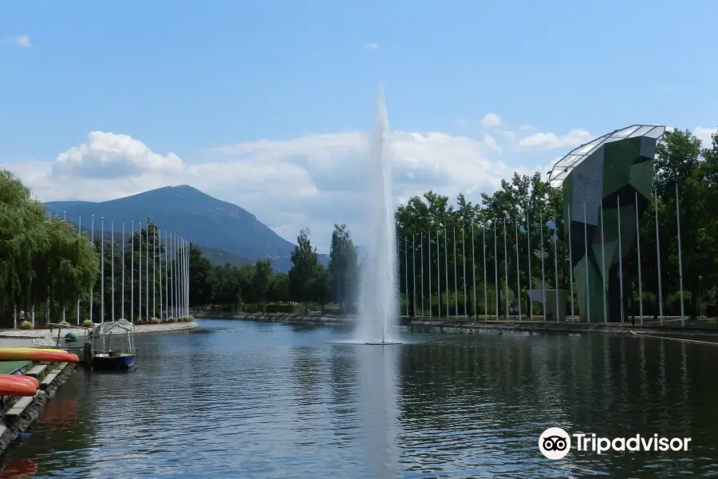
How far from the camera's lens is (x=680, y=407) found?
24.7 metres

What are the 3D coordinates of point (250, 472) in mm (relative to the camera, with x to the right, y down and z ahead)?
(-2281, 4870, 17375)

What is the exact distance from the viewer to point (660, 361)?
40406 millimetres

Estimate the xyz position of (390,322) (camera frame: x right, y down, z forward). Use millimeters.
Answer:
(2521, 6606, 66375)

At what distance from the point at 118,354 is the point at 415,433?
78.4 feet

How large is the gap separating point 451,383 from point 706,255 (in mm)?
47635

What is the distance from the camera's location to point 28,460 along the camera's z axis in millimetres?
18828

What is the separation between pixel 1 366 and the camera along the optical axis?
108 ft

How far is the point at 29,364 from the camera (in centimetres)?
3416

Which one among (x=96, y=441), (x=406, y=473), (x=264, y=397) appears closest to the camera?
(x=406, y=473)

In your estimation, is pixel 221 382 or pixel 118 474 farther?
pixel 221 382

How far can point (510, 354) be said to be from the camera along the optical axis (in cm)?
4825

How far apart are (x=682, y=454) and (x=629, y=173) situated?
57.0 meters

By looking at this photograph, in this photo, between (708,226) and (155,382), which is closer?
(155,382)

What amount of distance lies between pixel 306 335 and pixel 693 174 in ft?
130

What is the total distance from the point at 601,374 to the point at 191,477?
2257 cm

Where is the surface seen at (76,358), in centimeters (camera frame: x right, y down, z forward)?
(-1288, 541, 3791)

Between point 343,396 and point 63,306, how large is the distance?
33252 mm

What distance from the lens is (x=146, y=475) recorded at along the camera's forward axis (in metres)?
17.2

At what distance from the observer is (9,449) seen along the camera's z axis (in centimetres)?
2005

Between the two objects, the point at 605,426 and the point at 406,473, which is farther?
the point at 605,426

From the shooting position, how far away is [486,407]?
25.8 meters

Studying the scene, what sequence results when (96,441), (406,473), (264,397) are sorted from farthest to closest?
(264,397), (96,441), (406,473)
